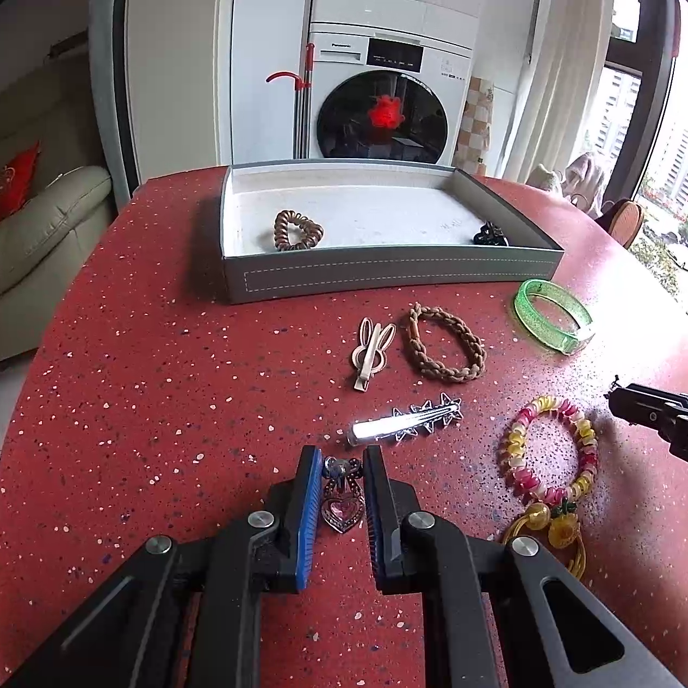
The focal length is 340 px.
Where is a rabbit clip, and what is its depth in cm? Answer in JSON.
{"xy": [370, 351], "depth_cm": 18.6}
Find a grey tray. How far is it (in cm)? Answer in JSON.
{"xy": [394, 272], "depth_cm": 21.9}
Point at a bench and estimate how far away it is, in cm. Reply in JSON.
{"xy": [122, 433], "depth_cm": 14.6}
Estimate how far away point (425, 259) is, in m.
0.216
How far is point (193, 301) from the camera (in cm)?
21.0
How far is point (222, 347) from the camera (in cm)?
18.6
